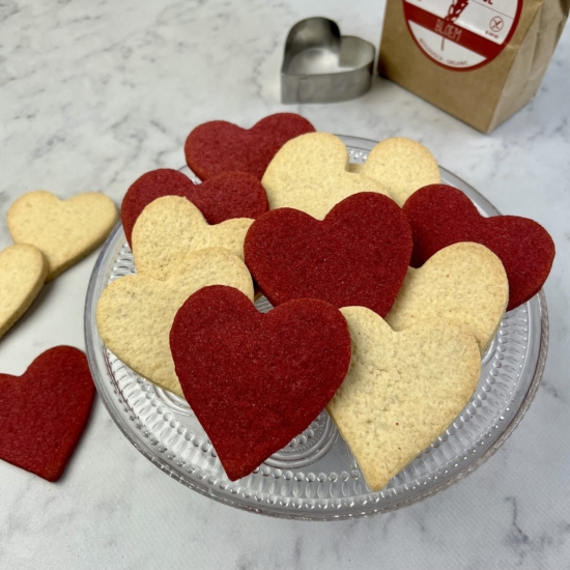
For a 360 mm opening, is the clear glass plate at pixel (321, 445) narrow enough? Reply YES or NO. YES
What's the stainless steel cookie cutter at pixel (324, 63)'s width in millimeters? Roughly 60 mm.
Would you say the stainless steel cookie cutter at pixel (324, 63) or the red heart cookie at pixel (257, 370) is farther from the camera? The stainless steel cookie cutter, I'd say.
